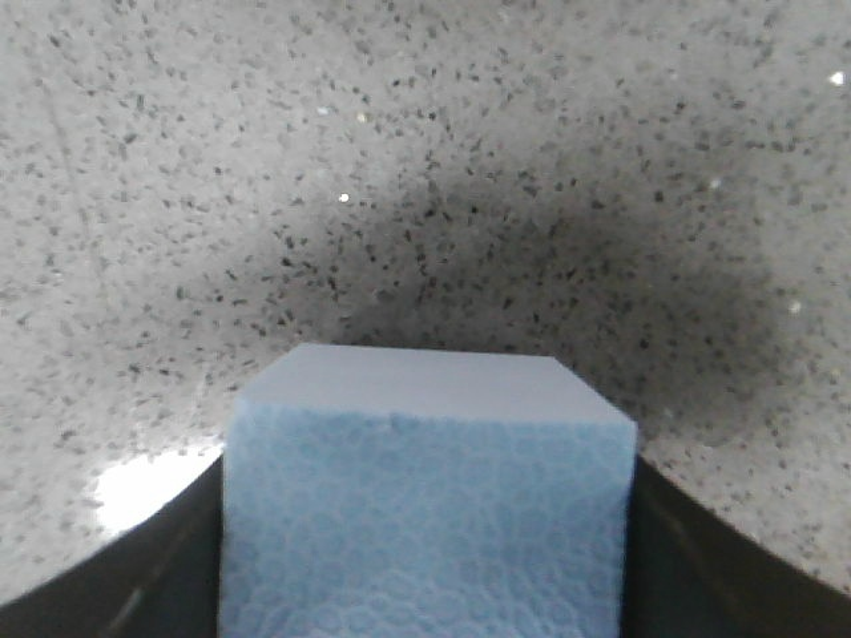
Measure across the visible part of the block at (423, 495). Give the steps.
True size ~ 5.8 cm
Opposite edges: (223, 489), (626, 502)
Size in pixels = sqrt((626 - 223)**2 + (502 - 489)**2) = 403 px
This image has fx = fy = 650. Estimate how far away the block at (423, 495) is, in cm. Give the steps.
Depth = focal length * true size / size in pixels = 650 * 5.8 / 403 = 9.4 cm
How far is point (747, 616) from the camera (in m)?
0.06
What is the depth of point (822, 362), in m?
0.16
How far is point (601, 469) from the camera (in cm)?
9.3
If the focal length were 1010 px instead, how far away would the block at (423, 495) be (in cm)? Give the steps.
Depth = focal length * true size / size in pixels = 1010 * 5.8 / 403 = 14.5 cm
